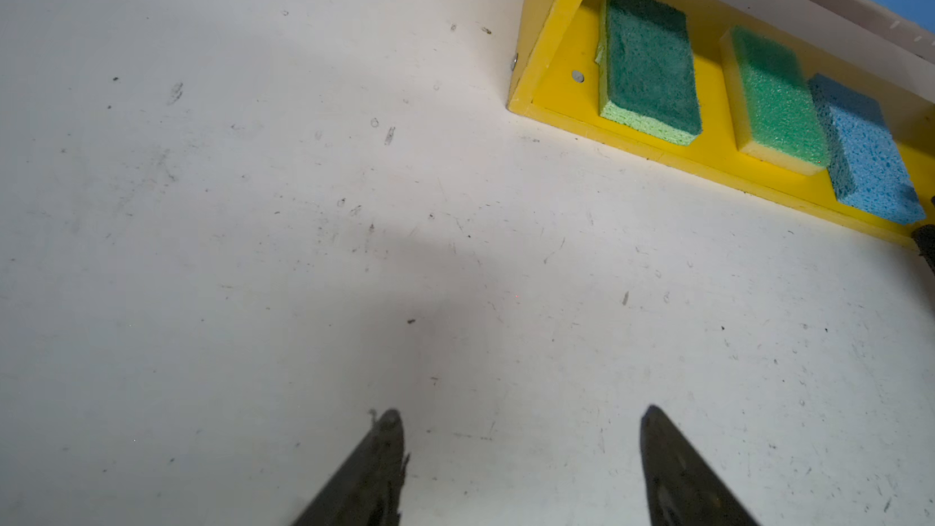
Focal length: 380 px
The gap between the jaw tips and the green sponge located at 648,98 is about 8 inches.
Looking through the camera, the blue sponge located at 870,178 is about 12 inches away.
To grasp the blue sponge located at 870,178, the jaws have to slide right.
